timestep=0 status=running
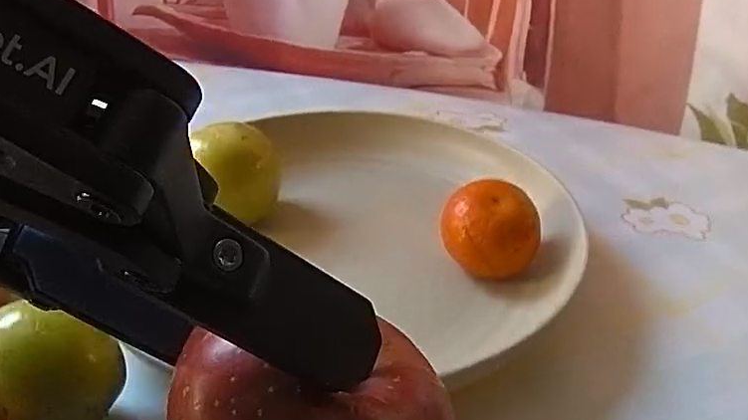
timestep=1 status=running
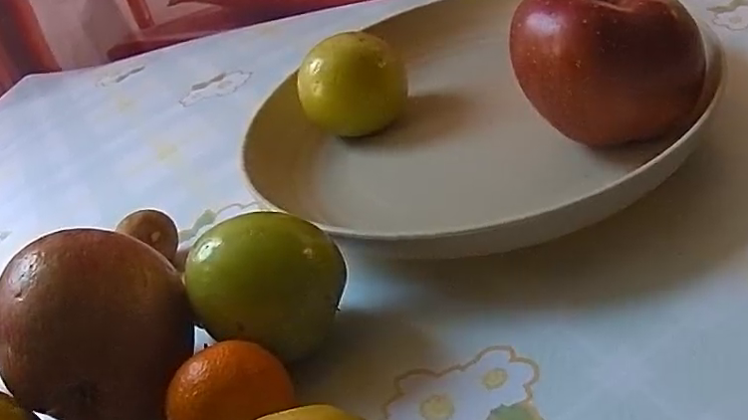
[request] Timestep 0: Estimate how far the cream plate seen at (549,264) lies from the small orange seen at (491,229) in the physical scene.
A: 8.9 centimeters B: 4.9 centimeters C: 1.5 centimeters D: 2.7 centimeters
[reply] D
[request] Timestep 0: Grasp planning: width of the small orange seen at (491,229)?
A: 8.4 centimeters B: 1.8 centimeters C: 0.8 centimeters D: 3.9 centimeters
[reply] D
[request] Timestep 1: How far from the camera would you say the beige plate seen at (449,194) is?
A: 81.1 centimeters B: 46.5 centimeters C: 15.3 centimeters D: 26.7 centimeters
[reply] D
